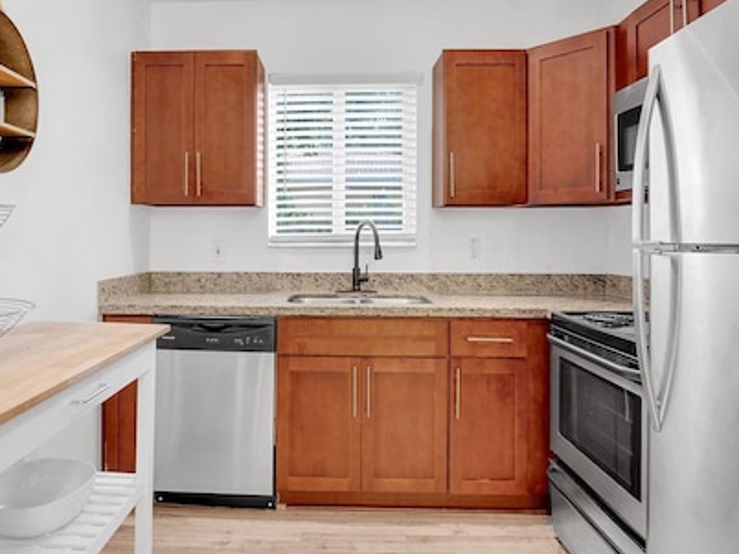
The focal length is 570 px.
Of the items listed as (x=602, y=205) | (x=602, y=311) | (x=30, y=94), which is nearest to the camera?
(x=30, y=94)

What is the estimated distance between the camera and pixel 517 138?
302cm

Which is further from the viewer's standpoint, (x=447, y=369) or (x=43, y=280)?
(x=447, y=369)

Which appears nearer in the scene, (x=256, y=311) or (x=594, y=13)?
(x=256, y=311)

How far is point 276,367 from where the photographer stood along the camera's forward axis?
2.72m

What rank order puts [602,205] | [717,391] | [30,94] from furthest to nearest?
[602,205]
[30,94]
[717,391]

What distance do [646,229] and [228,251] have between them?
2.38 metres

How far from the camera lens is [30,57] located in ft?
6.05

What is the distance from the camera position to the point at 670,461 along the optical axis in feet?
4.83

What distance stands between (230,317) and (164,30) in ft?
6.05

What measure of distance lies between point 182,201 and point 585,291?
2.31 m

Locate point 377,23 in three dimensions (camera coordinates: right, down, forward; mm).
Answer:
(46, -1513, 3279)

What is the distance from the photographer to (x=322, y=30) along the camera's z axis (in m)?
3.26

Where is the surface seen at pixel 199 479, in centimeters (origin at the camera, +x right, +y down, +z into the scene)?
(-81, 94, 272)

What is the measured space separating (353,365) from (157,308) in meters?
0.97

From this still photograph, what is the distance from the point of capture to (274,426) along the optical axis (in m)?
2.74

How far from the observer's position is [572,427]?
252 centimetres

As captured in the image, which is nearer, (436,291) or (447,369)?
(447,369)

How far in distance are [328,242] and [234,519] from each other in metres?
1.53

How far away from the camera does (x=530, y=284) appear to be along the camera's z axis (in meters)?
3.38

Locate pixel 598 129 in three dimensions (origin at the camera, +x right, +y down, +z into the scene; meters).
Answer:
(1.06, -0.70, 2.69)

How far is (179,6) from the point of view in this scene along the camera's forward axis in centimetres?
322

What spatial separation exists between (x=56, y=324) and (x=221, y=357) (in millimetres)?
941
